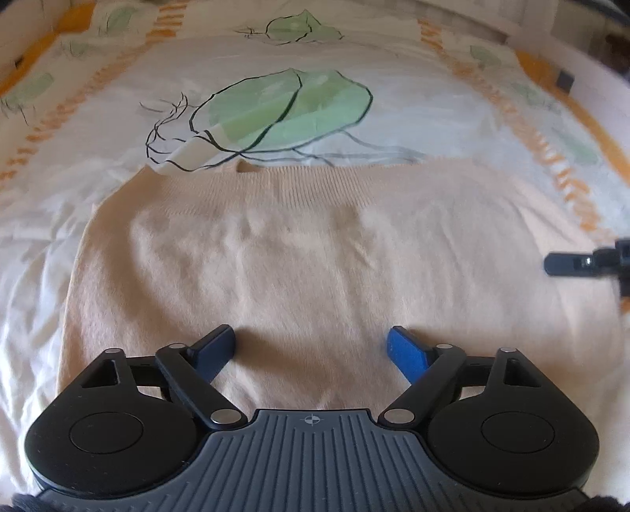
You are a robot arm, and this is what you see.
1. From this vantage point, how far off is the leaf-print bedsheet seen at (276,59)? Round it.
45 centimetres
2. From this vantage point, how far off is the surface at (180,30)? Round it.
59 centimetres
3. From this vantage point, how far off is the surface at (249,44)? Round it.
52 centimetres
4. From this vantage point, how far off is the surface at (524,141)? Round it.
36 centimetres
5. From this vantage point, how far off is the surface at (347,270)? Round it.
17 centimetres
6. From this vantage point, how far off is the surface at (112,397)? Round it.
6 centimetres
